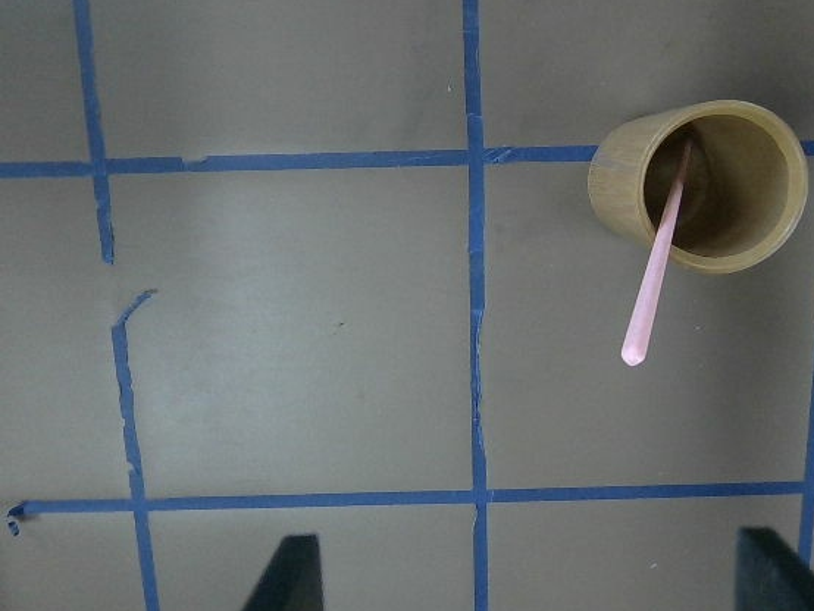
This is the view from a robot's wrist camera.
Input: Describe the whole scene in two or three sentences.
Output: A grey surface is marked into a grid with strips of tape, some of them torn or peeling. A round, hollow cup lies toward the upper right with a thin stick poking out of it. Two dark, blurry gripper tips show at the bottom edge.
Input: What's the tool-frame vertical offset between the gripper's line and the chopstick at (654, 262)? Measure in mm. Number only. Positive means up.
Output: 58
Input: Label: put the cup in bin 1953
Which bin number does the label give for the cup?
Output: Bin 1953
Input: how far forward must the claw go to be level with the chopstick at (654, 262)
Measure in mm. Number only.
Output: 153
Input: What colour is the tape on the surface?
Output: Blue
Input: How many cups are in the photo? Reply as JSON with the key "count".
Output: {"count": 1}
